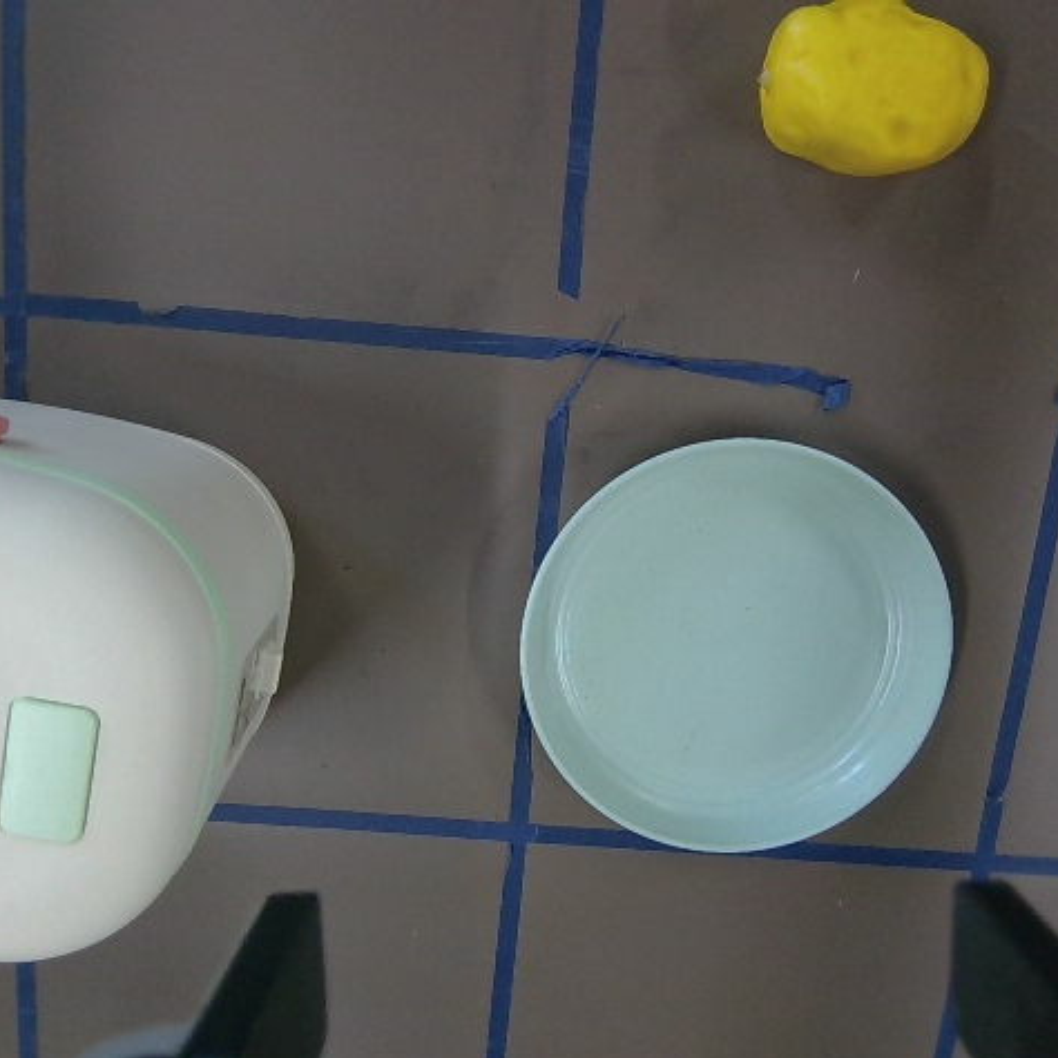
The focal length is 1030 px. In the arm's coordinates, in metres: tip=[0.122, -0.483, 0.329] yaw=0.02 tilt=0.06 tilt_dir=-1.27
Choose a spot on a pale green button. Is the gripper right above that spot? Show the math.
Pale green button: at (50, 746)
Where the gripper would land: (570, 559)
Gap right in the picture: about -0.162 m
Gap up in the picture: about -0.024 m
Picture right, in the arm's axes = (cos(yaw), sin(yaw)) = (cos(0.02), sin(0.02)) = (1.000, 0.020)
Picture up, in the arm's axes = (-sin(yaw), cos(yaw)) = (-0.020, 1.000)
Move = gap right * picture right + gap up * picture up = -0.162 * (1.000, 0.020) + (-0.024) * (-0.020, 1.000) = (-0.162, -0.027) m
New position = tip + move = (0.122, -0.483) + (-0.162, -0.027) = (-0.040, -0.510) m
Length of the move = sqrt((-0.162)^2 + (-0.027)^2) = 0.164 m
Lined up (within 0.02 m)? 0.164 >= 0.02, so no
